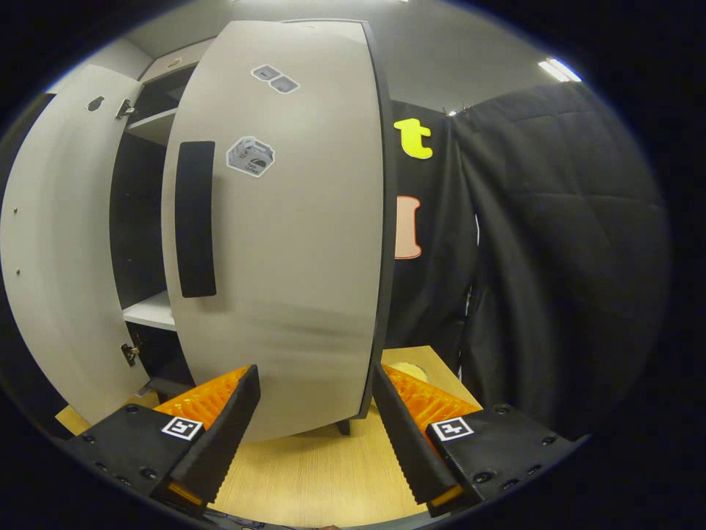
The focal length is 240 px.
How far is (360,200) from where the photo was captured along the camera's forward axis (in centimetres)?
22.2

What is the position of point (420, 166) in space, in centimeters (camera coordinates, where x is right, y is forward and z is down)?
(30.4, 90.1, -47.5)

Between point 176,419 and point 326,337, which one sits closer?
point 176,419

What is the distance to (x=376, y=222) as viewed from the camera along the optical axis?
0.761ft

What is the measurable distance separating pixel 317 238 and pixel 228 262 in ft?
0.284

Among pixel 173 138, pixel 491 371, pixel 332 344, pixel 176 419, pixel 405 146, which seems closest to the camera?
pixel 176 419

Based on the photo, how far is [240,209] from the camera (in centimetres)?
18.5

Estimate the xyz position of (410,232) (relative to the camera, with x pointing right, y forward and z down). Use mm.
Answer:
(231, 900, -146)

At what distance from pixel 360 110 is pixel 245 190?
158 millimetres

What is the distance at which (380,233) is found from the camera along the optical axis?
0.772 feet

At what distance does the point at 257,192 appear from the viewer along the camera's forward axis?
0.616 ft

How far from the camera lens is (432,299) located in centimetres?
96.9

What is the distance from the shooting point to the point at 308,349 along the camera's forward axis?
0.232 m

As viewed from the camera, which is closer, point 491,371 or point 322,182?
point 322,182

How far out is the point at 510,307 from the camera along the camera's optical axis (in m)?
0.705

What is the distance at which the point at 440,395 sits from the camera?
0.096 metres

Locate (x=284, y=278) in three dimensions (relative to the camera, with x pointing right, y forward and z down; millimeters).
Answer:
(-64, 211, 14)

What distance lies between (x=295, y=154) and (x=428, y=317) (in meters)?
0.952

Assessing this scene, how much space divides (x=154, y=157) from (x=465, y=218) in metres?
1.149

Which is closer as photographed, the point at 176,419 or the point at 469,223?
the point at 176,419

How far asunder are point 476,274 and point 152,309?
1116 millimetres

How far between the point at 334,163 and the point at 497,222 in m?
0.829

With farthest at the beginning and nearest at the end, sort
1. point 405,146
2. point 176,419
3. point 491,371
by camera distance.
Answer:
1. point 405,146
2. point 491,371
3. point 176,419
